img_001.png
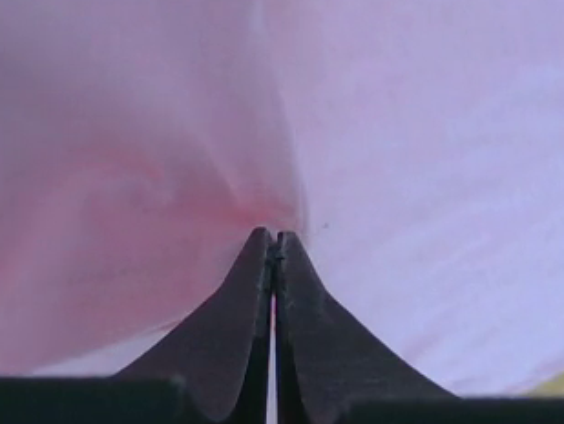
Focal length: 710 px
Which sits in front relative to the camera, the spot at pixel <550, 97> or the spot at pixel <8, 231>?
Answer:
the spot at pixel <8, 231>
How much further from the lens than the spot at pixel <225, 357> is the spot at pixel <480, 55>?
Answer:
12.0 cm
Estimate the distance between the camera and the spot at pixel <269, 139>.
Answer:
19.8 cm
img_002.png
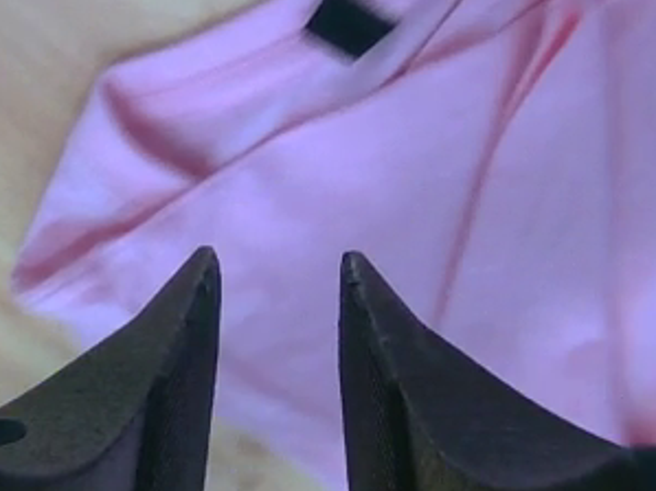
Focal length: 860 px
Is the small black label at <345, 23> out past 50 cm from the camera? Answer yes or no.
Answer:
no
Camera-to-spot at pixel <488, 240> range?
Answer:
26.8 cm
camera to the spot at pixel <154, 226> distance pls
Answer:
26.4 cm
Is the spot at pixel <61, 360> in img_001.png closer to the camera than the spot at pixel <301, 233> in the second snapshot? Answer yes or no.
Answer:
yes
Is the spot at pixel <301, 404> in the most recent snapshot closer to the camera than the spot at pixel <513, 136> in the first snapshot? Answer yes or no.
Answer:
no
